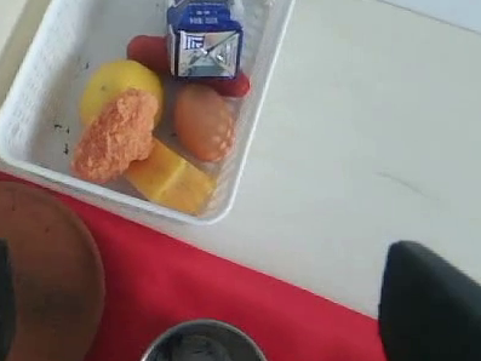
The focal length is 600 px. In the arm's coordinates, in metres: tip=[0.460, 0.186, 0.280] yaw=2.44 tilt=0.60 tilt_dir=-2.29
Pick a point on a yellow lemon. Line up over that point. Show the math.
Yellow lemon: pixel (115, 76)
Where the gripper would land: (180, 271)
Error right in the picture ≈ -0.046 m
Error up in the picture ≈ 0.123 m
Picture right, in the arm's axes = (cos(yaw), sin(yaw)) = (cos(2.44), sin(2.44)) = (-0.764, 0.645)
Picture up, in the arm's axes = (-sin(yaw), cos(yaw)) = (-0.645, -0.764)
Move = error right · picture right + error up · picture up = -0.046 · (-0.764, 0.645) + 0.123 · (-0.645, -0.764) = (-0.044, -0.124) m
Target = tip + move = (0.460, 0.186) + (-0.044, -0.124) = (0.416, 0.062) m
Length of the move = √((-0.044)² + (-0.124)²) = 0.132 m
Lined up before the move (within 0.02 m)? 0.132 ≥ 0.02, so no
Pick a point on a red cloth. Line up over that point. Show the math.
Red cloth: pixel (322, 349)
Where the gripper would land: (180, 271)
Error right in the picture ≈ 0.091 m
Error up in the picture ≈ -0.046 m
Picture right, in the arm's axes = (cos(yaw), sin(yaw)) = (cos(2.44), sin(2.44)) = (-0.764, 0.645)
Picture up, in the arm's axes = (-sin(yaw), cos(yaw)) = (-0.645, -0.764)
Move = error right · picture right + error up · picture up = 0.091 · (-0.764, 0.645) + (-0.046) · (-0.645, -0.764) = (-0.040, 0.094) m
Target = tip + move = (0.460, 0.186) + (-0.040, 0.094) = (0.420, 0.280) m
Length of the move = √((-0.040)² + 0.094²) = 0.102 m
Lined up before the move (within 0.02 m)? 0.102 ≥ 0.02, so no
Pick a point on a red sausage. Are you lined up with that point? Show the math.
Red sausage: pixel (147, 50)
Where the gripper would land: (180, 271)
Error right in the picture ≈ -0.028 m
Error up in the picture ≈ 0.153 m
Picture right, in the arm's axes = (cos(yaw), sin(yaw)) = (cos(2.44), sin(2.44)) = (-0.764, 0.645)
Picture up, in the arm's axes = (-sin(yaw), cos(yaw)) = (-0.645, -0.764)
Move = error right · picture right + error up · picture up = -0.028 · (-0.764, 0.645) + 0.153 · (-0.645, -0.764) = (-0.077, -0.135) m
Target = tip + move = (0.460, 0.186) + (-0.077, -0.135) = (0.383, 0.051) m
Length of the move = √((-0.077)² + (-0.135)²) = 0.155 m
Lined up (within 0.02 m)? 0.155 ≥ 0.02, so no
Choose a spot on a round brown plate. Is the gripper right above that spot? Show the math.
Round brown plate: pixel (56, 261)
Where the gripper would land: (180, 271)
Error right in the picture ≈ -0.083 m
Error up in the picture ≈ 0.006 m
Picture right, in the arm's axes = (cos(yaw), sin(yaw)) = (cos(2.44), sin(2.44)) = (-0.764, 0.645)
Picture up, in the arm's axes = (-sin(yaw), cos(yaw)) = (-0.645, -0.764)
Move = error right · picture right + error up · picture up = -0.083 · (-0.764, 0.645) + 0.006 · (-0.645, -0.764) = (0.060, -0.058) m
Target = tip + move = (0.460, 0.186) + (0.060, -0.058) = (0.520, 0.128) m
Length of the move = √(0.060² + (-0.058)²) = 0.083 m
Lined up (within 0.02 m)? 0.083 ≥ 0.02, so no
